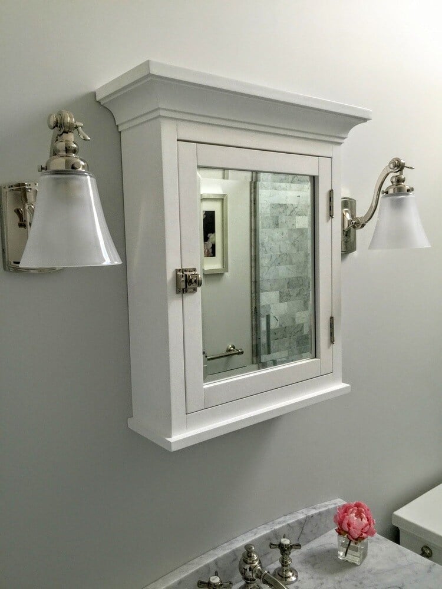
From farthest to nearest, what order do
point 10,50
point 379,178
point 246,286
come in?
point 379,178, point 246,286, point 10,50

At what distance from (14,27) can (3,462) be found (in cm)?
69

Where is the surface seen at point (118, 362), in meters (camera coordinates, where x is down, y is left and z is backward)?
(0.13, 0.19, -0.98)

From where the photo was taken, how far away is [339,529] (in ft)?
3.97

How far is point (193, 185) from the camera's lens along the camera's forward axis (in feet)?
2.88

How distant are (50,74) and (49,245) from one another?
343mm

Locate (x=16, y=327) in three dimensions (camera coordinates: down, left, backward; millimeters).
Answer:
(53, 333, -855)

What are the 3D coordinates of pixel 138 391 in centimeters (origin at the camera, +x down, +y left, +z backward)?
(18, 15, -98)

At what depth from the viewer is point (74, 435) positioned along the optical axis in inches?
36.8

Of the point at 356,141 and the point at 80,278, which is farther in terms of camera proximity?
the point at 356,141

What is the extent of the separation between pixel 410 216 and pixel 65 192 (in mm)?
804

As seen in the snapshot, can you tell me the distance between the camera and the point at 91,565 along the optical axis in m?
0.97

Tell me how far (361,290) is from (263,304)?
0.51 m

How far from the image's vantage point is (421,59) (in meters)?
1.52

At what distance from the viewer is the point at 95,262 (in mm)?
690

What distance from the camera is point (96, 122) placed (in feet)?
3.00

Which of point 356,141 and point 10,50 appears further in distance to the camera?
point 356,141

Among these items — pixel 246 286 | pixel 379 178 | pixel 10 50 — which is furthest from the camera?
pixel 379 178

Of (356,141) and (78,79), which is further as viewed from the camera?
(356,141)

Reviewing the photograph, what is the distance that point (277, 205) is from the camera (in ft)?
3.35

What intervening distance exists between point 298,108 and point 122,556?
0.91 metres

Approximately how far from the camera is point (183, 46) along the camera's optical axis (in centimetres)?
102

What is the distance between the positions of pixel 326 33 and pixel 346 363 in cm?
83
